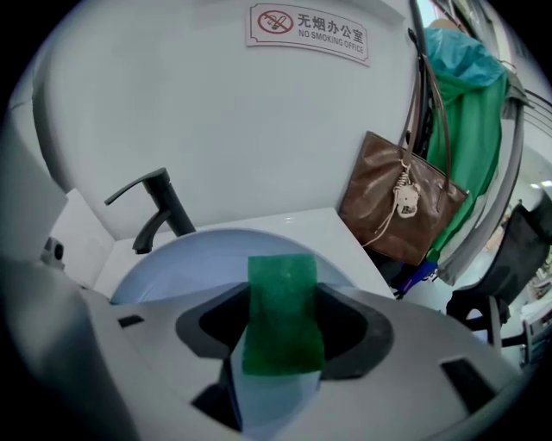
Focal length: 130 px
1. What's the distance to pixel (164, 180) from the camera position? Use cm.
15.4
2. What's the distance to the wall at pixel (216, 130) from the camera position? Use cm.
20.9
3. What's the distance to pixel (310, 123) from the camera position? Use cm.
22.7
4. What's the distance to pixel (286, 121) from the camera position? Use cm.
22.0
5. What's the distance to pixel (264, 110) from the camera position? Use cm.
20.2
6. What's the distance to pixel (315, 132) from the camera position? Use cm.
23.9
